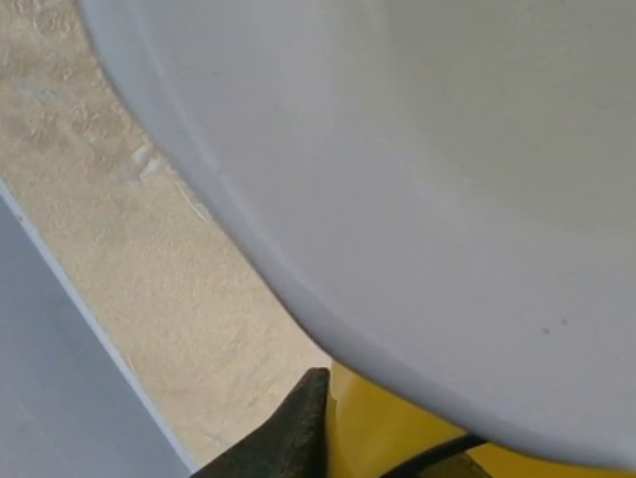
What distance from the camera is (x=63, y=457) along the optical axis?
0.246 m

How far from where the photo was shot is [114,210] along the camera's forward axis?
18.7 cm

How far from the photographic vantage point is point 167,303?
201 mm

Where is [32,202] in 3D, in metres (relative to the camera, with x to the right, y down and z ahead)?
(-0.080, -0.010, 0.192)

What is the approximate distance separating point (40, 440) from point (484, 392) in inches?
9.31

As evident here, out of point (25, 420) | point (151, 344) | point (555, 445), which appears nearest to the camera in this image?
point (555, 445)

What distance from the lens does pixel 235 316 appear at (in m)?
0.199

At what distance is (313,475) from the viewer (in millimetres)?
102

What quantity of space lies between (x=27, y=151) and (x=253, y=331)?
80 mm

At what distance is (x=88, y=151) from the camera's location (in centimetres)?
17.9

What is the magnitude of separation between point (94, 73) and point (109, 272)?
0.199ft

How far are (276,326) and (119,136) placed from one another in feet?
0.228

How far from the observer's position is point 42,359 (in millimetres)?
227

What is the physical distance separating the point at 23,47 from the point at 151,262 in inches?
2.52

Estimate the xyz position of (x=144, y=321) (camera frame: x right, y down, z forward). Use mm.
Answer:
(-54, 26, 207)

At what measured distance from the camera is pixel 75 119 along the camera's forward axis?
6.89 inches

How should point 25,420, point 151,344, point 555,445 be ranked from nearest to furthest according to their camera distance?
point 555,445 → point 151,344 → point 25,420

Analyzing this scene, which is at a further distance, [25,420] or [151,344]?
[25,420]

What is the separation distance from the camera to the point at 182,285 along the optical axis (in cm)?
19.7

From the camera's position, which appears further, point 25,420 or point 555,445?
point 25,420

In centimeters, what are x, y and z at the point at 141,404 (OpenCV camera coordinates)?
(-6.2, 5.9, 23.3)

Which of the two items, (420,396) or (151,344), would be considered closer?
(420,396)

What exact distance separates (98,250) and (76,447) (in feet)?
0.297
